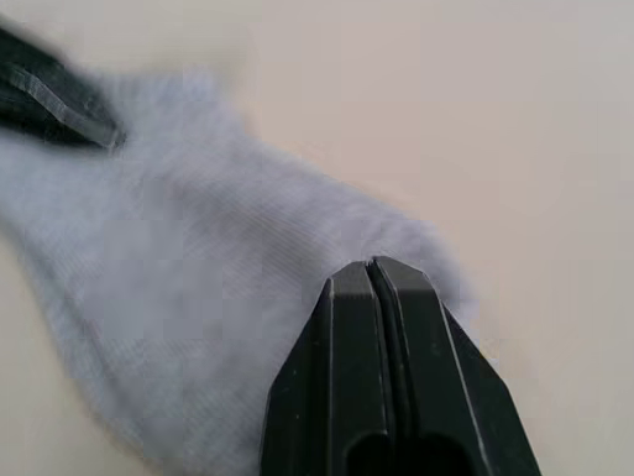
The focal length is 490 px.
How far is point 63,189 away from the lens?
15.5 cm

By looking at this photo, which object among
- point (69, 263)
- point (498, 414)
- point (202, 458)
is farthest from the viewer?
point (69, 263)

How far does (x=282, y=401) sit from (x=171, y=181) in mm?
100

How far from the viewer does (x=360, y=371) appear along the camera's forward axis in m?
0.061

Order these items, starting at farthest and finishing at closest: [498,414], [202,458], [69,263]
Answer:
[69,263]
[202,458]
[498,414]

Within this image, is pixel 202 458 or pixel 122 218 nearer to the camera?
pixel 202 458

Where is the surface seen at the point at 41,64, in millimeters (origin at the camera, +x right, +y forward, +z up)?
(-97, 174, 61)

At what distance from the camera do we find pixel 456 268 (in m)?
0.106

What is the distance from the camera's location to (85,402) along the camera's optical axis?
0.338 ft

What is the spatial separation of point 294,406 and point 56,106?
148 mm

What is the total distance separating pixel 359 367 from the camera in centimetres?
6.2

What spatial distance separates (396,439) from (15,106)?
170mm

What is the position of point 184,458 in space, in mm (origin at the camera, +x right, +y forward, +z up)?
(-24, 88, -40)

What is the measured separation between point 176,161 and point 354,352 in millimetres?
108

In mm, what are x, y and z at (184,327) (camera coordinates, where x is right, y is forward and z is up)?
(-29, 109, -20)

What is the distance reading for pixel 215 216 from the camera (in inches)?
5.15

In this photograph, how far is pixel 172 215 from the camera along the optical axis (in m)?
0.138

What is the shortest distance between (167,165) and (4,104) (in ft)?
0.214

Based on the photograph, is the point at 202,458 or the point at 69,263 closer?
the point at 202,458

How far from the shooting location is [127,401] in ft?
0.322

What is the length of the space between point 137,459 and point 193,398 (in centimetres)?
1.4

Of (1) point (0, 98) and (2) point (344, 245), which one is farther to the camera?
(1) point (0, 98)

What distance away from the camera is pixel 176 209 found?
139 mm
